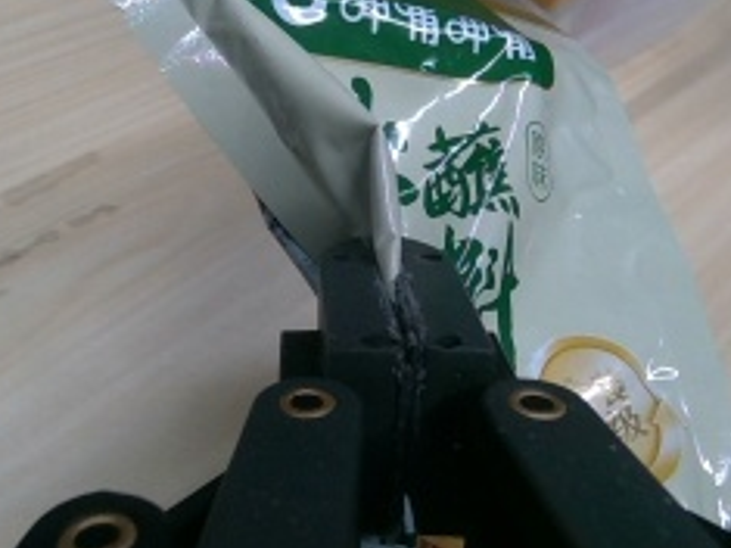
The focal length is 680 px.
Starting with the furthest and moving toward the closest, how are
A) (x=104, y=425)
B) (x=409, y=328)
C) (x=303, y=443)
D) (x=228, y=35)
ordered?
(x=104, y=425) → (x=228, y=35) → (x=409, y=328) → (x=303, y=443)

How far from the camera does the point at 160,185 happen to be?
26.2 centimetres

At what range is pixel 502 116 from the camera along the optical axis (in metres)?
0.14

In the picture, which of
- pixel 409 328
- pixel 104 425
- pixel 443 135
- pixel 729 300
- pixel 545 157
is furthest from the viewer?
pixel 729 300

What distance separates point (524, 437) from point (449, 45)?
3.69 inches

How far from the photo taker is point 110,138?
269mm

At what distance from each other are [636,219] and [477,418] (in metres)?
0.11

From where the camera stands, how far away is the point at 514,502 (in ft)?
0.22

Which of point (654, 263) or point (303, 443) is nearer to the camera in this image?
point (303, 443)

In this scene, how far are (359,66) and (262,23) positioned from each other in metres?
0.02

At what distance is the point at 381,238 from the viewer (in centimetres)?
10.5

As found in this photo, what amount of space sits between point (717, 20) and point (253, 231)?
11.72 inches

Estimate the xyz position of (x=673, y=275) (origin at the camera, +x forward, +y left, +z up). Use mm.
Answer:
(168, -74, 0)

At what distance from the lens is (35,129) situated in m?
0.27

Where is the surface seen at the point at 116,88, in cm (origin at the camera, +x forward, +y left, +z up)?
(28.3, 10.8, 8.0)

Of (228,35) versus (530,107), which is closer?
(228,35)

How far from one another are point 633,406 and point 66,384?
0.554 ft

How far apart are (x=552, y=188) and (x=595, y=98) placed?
35 millimetres

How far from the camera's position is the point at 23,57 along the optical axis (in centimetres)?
28.3

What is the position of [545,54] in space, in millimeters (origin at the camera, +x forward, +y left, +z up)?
(163, -43, 53)

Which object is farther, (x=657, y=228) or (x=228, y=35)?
(x=657, y=228)

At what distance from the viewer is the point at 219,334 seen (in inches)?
9.23

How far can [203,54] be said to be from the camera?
0.380ft
